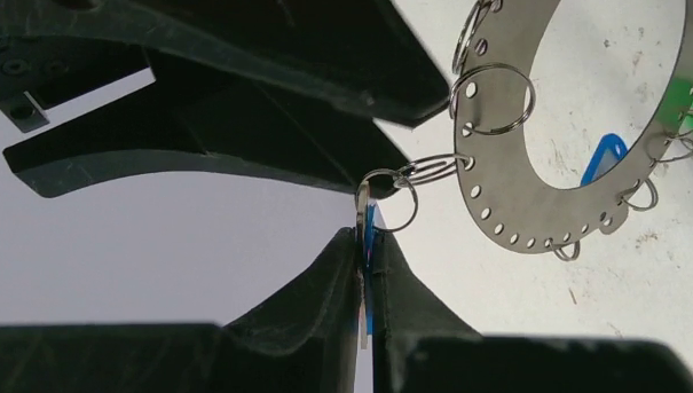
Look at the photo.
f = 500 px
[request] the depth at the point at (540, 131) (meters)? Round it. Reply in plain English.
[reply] 0.33 metres, roughly.
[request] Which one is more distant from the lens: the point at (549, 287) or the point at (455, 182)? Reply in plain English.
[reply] It's the point at (455, 182).
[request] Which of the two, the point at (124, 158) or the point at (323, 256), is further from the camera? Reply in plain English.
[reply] It would be the point at (124, 158).
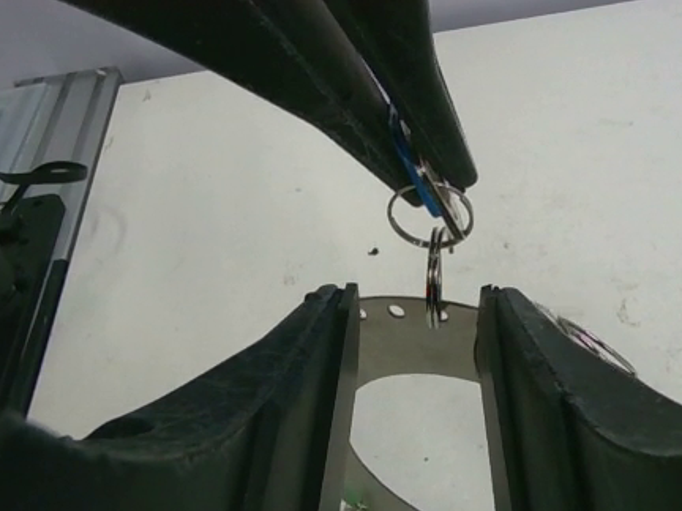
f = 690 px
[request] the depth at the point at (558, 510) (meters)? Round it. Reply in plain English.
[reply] 0.07 metres, roughly.
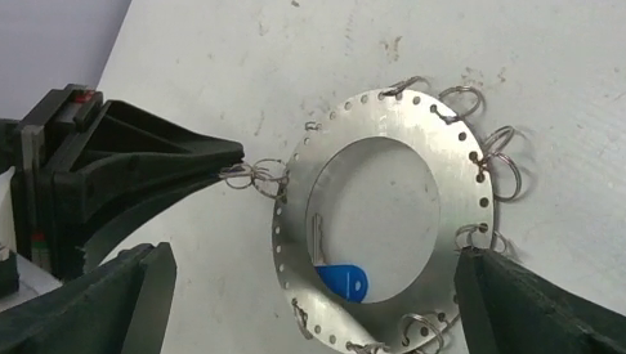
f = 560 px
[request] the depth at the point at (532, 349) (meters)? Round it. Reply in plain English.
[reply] 0.10 metres, roughly.
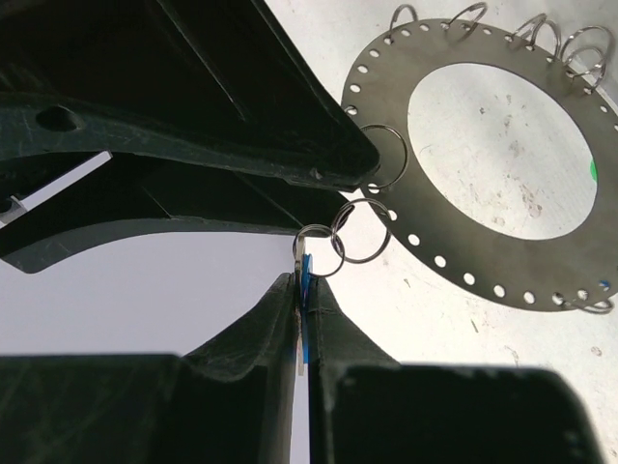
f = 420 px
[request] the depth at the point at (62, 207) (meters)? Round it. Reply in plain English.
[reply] 0.14 metres, roughly.
